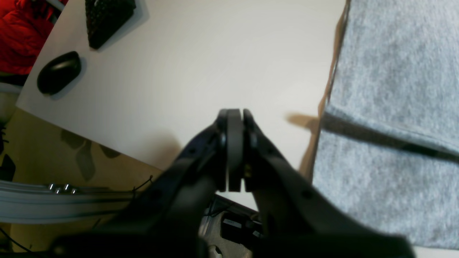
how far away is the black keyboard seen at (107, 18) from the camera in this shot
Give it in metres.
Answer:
About 0.376 metres.
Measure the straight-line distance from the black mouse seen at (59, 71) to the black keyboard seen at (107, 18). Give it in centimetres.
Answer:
About 15.9 centimetres apart.
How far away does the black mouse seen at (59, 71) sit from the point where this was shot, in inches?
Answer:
The camera is 16.1 inches from the black mouse seen at (59, 71).
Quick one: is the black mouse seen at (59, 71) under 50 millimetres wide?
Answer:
No
